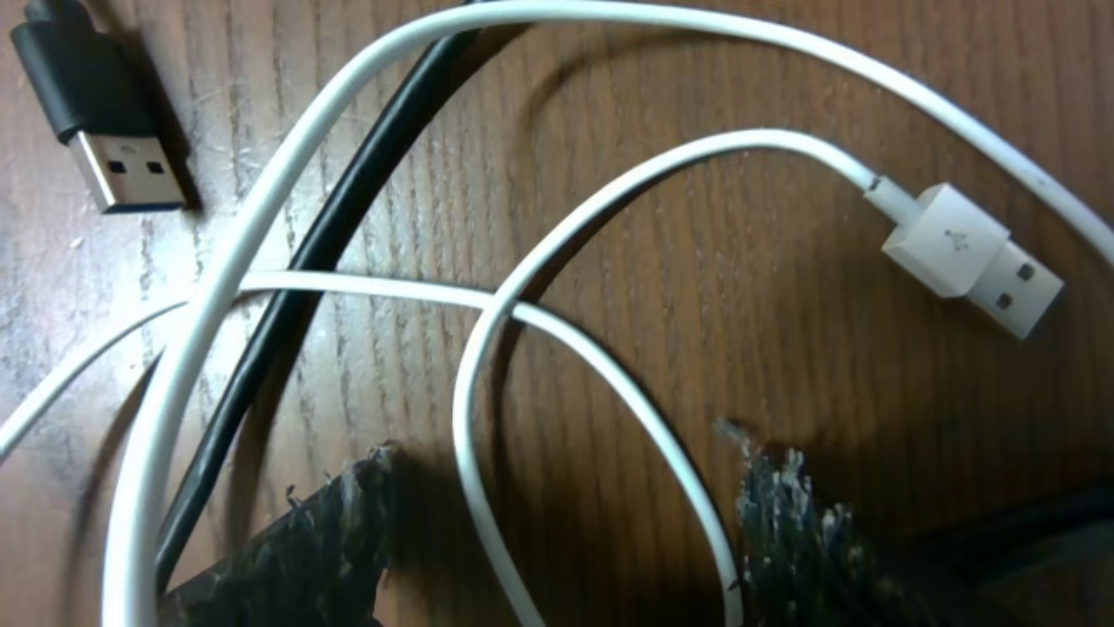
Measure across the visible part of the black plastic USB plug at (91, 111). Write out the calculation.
Real span ≈ 1.6 cm
Edge pixels: (52, 132), (140, 86)
Span in pixels = √((140 − 52)² + (132 − 86)²) = 99 px
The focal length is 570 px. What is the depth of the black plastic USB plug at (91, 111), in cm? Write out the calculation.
Distance = focal length × real span ÷ span in pixels = 570 × 1.6 ÷ 99 = 9.2 cm
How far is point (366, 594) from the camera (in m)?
0.089
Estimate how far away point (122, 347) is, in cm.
10.0
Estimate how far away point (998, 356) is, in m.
0.094
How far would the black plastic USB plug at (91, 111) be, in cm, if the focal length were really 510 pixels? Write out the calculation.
Distance = focal length × real span ÷ span in pixels = 510 × 1.6 ÷ 99 = 8.2 cm
